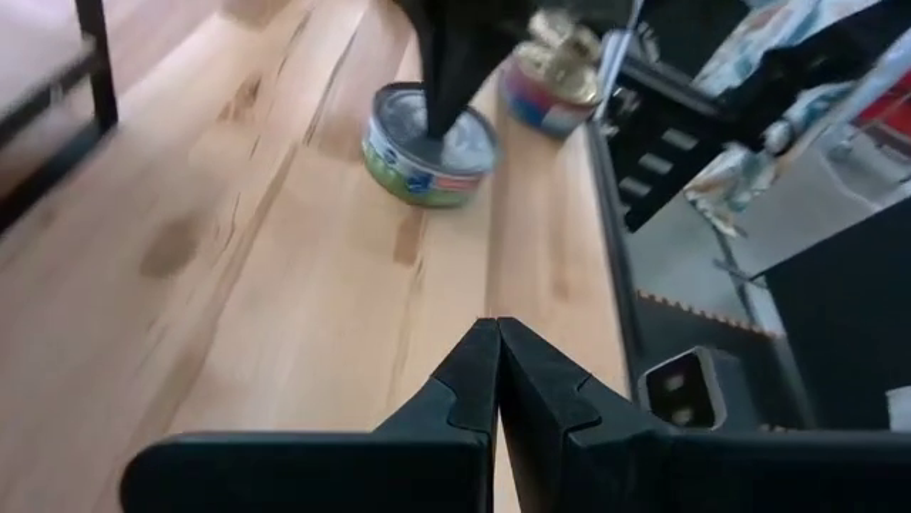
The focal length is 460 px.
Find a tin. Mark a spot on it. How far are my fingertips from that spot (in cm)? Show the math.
Where the fingertips would meet: pixel (501, 341), depth: about 11.0 cm
Tin: pixel (432, 171), depth: about 26.6 cm
Ahead = object depth - fingertip depth = 26.6 - 11.0 = 15.6 cm
Right of the fingertips: about -2.5 cm
Down from the fingertips: about -7.0 cm
Total distance = sqrt(ahead^2 + right^2 + down^2) = sqrt(15.6^2 + (-2.5)^2 + (-7.0)^2) = 17.3 cm
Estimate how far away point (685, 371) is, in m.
0.230
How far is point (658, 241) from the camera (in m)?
1.908
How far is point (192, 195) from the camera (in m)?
0.225
